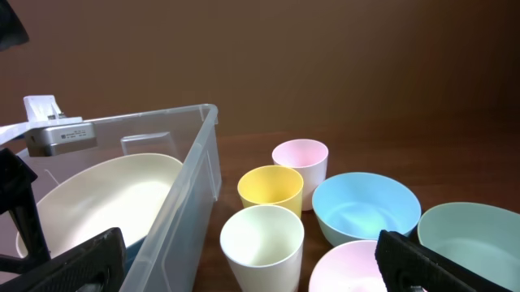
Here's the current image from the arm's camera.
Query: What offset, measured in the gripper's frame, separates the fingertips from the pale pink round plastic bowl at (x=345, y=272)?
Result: 86 millimetres right, 150 millimetres down and 111 millimetres forward.
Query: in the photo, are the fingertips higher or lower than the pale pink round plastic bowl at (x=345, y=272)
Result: Higher.
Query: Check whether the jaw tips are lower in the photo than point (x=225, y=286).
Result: No.
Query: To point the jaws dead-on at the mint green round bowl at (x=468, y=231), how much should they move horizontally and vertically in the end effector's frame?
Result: 232 millimetres right and 136 millimetres down.
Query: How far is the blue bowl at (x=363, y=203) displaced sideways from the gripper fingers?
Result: 145 millimetres right.
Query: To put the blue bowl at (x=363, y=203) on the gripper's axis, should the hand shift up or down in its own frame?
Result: Down.
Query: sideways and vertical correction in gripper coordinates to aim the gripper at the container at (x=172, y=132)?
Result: 151 millimetres left and 101 millimetres down.
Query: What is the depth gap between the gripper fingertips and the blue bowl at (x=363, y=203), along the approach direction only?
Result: 226 millimetres.
